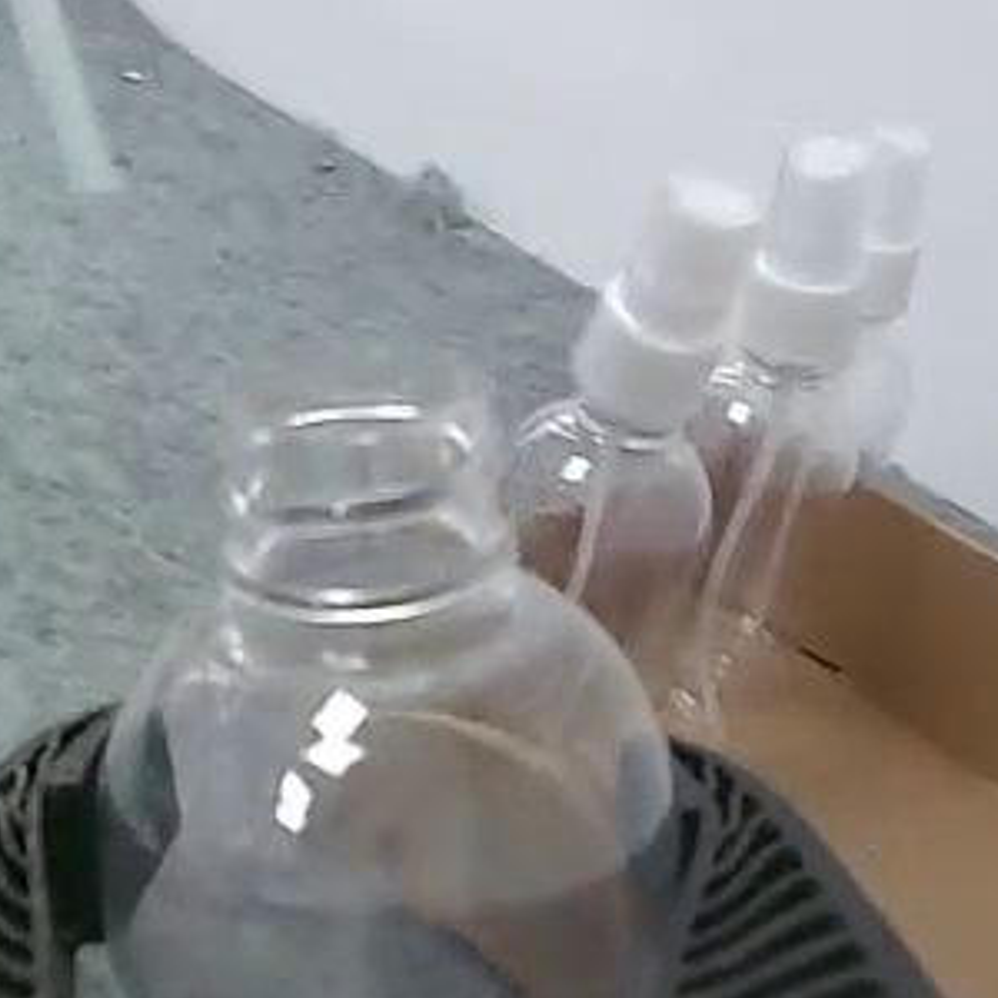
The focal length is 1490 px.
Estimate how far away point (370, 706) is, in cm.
10.8
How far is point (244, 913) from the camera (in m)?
0.106
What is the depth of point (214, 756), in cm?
10.8
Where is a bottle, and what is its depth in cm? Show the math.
Position in the image: (390, 820)
Edge pixels: (101, 808), (670, 808)
Apparent size = 670 - 101 = 569 px
Real size ≈ 4.2 cm
Distance from the camera = focal length · real size / apparent size = 1490 · 4.2 / 569 = 11.0 cm
